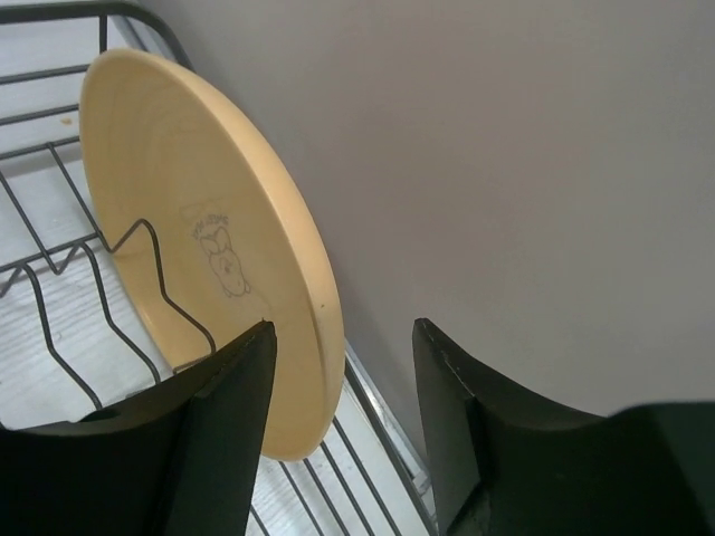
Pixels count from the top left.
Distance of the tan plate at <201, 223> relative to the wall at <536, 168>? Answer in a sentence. Taking depth into account, the wall at <536, 168> and the tan plate at <201, 223> are 16.9 cm apart.
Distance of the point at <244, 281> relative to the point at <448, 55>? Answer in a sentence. Taking depth into account, the point at <448, 55> and the point at <244, 281> are 15.0 cm apart.
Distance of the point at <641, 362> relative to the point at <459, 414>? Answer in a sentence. Taking depth into account, the point at <459, 414> and the point at <641, 362> are 20.4 cm apart.
